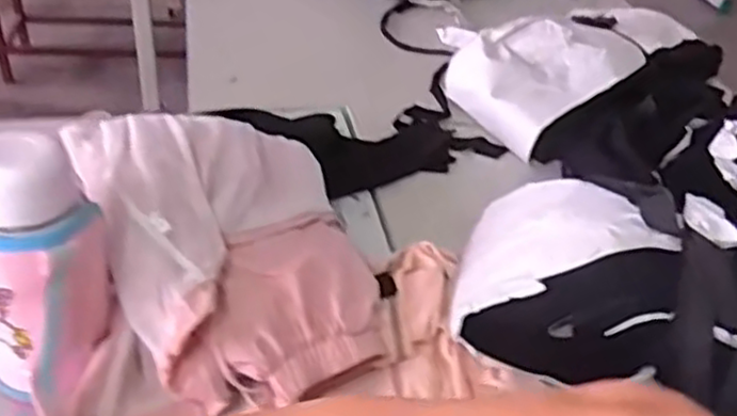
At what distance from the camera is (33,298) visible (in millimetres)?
520

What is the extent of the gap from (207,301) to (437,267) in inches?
8.42

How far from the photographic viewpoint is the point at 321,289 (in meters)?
0.611

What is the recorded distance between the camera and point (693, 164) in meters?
0.851

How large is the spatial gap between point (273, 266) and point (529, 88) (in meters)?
0.468

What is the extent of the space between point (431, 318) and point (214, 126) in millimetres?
285

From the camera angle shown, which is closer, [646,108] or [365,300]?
[365,300]

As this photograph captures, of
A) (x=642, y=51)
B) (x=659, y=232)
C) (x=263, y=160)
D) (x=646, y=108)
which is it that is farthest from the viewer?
(x=642, y=51)

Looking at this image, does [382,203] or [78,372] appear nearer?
[78,372]

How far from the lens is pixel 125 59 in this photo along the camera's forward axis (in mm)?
2530

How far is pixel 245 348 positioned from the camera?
57.3 centimetres

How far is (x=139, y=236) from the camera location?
59.6 centimetres

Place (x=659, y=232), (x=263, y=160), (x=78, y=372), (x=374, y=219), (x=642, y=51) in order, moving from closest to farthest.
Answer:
(x=78, y=372) < (x=659, y=232) < (x=263, y=160) < (x=374, y=219) < (x=642, y=51)

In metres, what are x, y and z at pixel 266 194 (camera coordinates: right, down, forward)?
(-0.096, -0.013, 0.709)

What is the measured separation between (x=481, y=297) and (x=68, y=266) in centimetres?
31.6

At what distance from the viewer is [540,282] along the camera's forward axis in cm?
61.5

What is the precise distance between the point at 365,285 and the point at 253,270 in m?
0.098

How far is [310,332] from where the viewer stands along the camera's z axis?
1.953ft

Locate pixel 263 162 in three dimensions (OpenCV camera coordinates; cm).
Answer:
(-10.4, -4.5, 75.6)

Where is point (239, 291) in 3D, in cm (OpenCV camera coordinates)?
(-10.3, 6.7, 61.0)

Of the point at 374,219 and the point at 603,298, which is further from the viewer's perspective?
the point at 374,219

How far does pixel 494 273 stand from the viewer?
2.113 feet

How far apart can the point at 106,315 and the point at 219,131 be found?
218 millimetres
